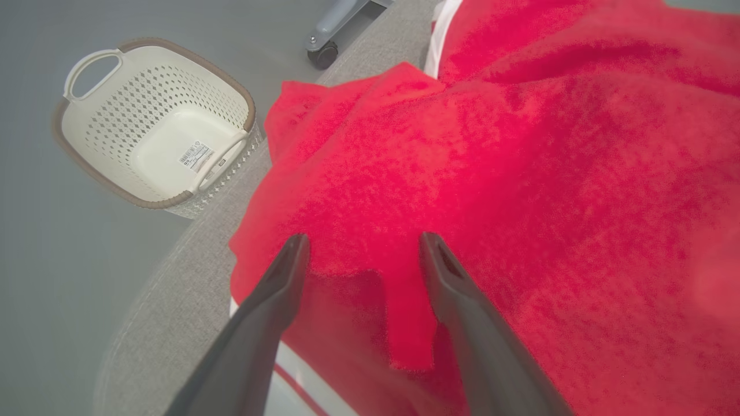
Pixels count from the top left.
depth at point column 125, row 26 ... 72.4 cm.
point column 147, row 136 depth ... 55.2 cm.
estimated depth of point column 69, row 219 ... 58.7 cm.
camera-to-point column 113, row 214 distance ... 58.4 cm.
point column 88, row 264 range from camera ... 55.6 cm.
